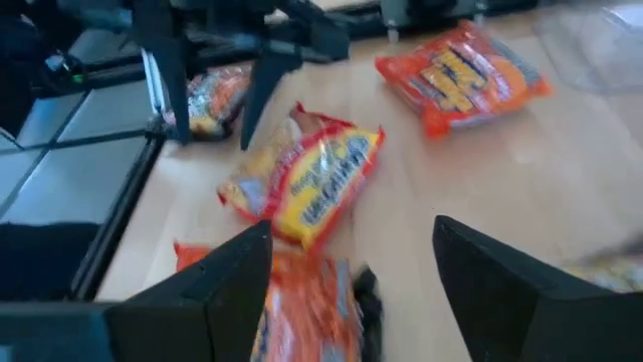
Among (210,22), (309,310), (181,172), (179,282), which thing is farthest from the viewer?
(181,172)

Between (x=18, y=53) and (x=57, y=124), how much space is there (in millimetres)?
1968

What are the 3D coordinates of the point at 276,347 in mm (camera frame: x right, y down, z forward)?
(-21, 81, 159)

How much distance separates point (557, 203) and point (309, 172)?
0.643 ft

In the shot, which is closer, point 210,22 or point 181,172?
point 210,22

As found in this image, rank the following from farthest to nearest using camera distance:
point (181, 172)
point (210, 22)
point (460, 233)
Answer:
1. point (181, 172)
2. point (210, 22)
3. point (460, 233)

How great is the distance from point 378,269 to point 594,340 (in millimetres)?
198

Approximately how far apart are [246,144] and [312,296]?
12.6cm

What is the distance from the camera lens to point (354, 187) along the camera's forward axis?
278 mm

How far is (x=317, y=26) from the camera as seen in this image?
0.226 meters

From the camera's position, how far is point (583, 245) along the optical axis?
0.741 feet

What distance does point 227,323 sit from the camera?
0.065 m

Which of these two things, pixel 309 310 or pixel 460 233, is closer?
pixel 460 233

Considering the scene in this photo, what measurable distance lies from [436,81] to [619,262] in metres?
0.195

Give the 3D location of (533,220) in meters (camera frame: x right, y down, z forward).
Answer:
(0.162, 0.030, 0.244)

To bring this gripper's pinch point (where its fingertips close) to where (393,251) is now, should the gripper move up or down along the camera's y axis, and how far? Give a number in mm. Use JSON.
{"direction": "down", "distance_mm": 36}

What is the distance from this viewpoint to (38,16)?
1.579 ft

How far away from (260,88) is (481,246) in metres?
0.194

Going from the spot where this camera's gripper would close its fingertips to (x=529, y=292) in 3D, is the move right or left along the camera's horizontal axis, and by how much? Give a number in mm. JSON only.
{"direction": "right", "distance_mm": 32}

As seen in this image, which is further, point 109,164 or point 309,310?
point 109,164

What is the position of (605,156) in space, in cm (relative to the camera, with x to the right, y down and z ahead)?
(23.4, -2.0, 26.4)

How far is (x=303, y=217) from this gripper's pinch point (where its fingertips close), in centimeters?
15.2

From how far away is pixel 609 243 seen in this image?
22.3 centimetres

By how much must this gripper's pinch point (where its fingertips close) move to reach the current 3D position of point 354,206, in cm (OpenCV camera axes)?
(2.0, 0.4, 17.7)

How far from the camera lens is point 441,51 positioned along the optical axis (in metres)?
0.326

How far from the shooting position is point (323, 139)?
30.0 cm

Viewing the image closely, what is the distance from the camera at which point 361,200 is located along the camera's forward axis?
28.9cm
